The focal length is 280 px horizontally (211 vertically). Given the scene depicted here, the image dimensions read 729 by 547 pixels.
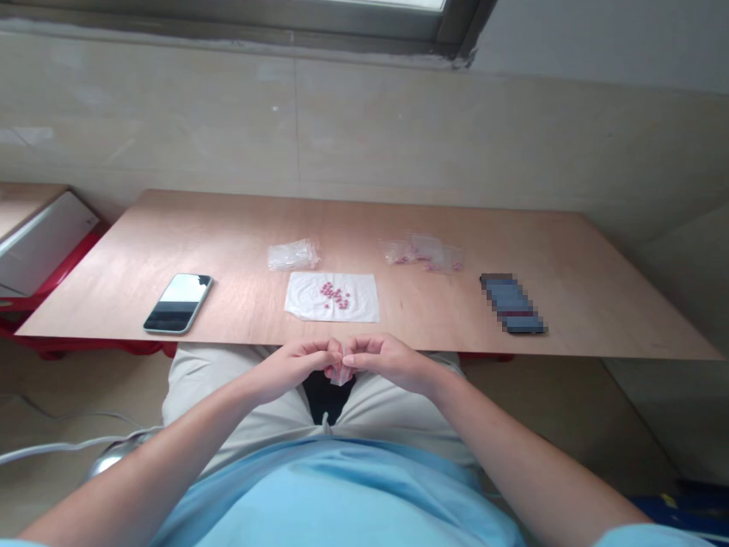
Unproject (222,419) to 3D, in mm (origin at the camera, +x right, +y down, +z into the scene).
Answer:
(-150, 203, 286)

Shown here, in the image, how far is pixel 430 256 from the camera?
65.0 centimetres

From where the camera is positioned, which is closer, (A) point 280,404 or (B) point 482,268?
(A) point 280,404

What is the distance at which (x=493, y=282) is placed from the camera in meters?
0.64

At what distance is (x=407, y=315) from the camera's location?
1.763 ft

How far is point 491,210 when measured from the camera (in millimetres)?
825

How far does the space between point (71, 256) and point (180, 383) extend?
62.1 centimetres

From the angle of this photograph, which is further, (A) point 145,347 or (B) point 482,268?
(A) point 145,347

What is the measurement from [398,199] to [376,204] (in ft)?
0.20

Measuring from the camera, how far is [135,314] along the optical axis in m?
0.44

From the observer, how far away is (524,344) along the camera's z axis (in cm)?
53.3

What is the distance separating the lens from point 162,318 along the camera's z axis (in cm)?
44.6

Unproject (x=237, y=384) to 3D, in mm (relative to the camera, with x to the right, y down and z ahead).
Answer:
(-139, 159, 297)

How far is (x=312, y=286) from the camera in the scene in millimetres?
546

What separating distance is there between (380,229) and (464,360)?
0.79 m

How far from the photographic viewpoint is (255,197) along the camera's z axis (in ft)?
2.37

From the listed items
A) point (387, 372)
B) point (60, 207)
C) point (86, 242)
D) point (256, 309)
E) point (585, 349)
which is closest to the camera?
point (387, 372)

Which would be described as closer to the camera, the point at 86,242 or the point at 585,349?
the point at 585,349

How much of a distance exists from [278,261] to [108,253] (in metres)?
0.35

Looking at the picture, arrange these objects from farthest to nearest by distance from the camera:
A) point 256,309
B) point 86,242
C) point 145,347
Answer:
point 145,347 → point 86,242 → point 256,309

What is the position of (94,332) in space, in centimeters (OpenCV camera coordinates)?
(-43.3, 12.5, 41.2)

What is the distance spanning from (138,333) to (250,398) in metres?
0.28

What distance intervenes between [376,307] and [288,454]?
306 mm
